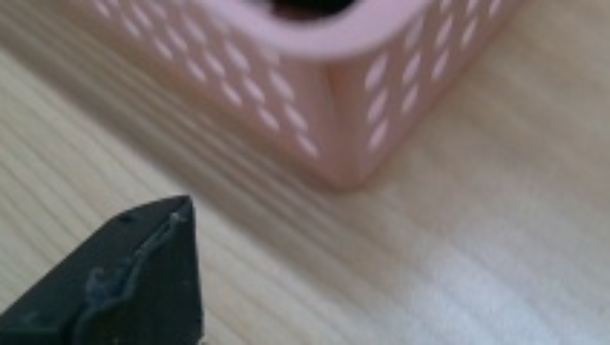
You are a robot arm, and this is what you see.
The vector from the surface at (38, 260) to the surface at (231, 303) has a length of 6.4 centimetres.
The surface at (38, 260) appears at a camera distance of 20.5 centimetres.
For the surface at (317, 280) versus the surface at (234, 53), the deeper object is the surface at (317, 280).
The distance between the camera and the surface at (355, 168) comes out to 18.1 centimetres.
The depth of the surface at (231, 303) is 18.7 centimetres.
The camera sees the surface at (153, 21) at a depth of 18.8 centimetres.
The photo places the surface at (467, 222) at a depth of 18.5 centimetres.
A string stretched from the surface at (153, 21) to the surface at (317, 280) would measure 8.9 centimetres.
